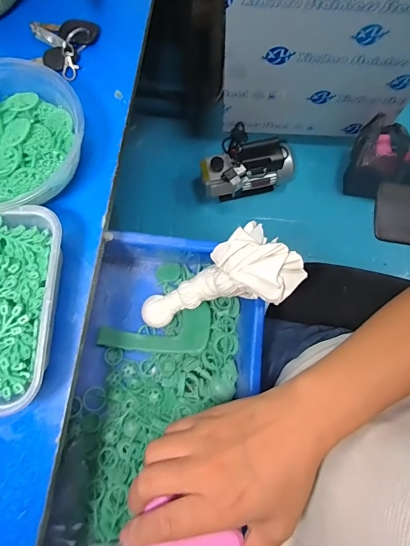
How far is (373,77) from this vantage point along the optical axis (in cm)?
81.7

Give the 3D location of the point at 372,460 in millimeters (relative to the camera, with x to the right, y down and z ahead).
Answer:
(106, 116, 240)

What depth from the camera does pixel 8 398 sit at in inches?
10.62

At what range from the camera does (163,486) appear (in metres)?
0.256

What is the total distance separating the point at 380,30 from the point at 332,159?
43.7 centimetres

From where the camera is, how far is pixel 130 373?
17.43 inches

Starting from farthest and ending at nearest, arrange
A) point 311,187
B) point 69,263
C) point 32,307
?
point 311,187, point 69,263, point 32,307

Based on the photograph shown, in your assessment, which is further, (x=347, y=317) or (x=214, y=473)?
(x=347, y=317)

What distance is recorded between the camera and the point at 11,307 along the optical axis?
27.1 centimetres

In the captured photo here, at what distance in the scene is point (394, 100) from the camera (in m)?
0.878

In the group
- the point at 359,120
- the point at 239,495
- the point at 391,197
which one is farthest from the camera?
the point at 359,120

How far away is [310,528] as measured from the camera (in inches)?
11.53

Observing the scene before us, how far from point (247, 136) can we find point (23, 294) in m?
1.020

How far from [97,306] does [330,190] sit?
887 mm

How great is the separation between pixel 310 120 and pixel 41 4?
822 mm

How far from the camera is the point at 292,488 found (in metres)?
0.256

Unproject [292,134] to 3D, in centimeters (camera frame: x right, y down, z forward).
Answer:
(27.6, -43.7, 107.5)

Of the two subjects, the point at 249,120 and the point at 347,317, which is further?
the point at 249,120

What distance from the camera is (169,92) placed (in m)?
1.033

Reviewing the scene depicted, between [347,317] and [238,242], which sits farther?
[347,317]

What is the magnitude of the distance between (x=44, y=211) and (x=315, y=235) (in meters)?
0.944

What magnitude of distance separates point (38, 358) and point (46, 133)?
186mm

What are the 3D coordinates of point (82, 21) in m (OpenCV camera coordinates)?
(-0.130, -0.269, 0.364)
